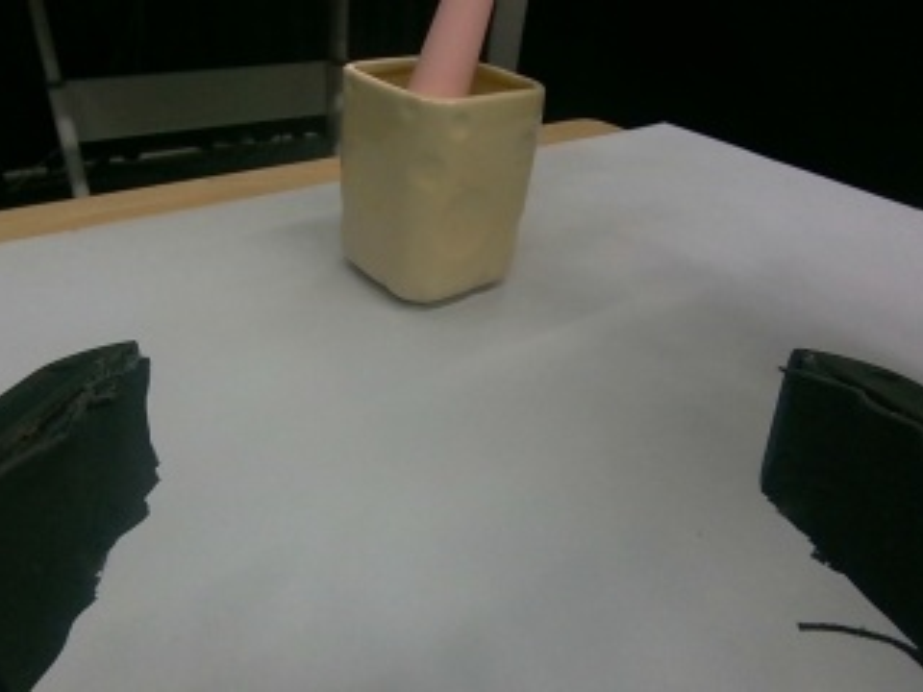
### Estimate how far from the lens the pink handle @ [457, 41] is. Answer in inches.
11.9 inches.

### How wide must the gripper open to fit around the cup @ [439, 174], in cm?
Best guess: 9.8 centimeters.

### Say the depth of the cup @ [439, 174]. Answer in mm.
Roughly 295 millimeters from the viewpoint.

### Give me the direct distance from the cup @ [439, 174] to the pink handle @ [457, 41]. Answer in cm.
Looks like 6.8 centimeters.

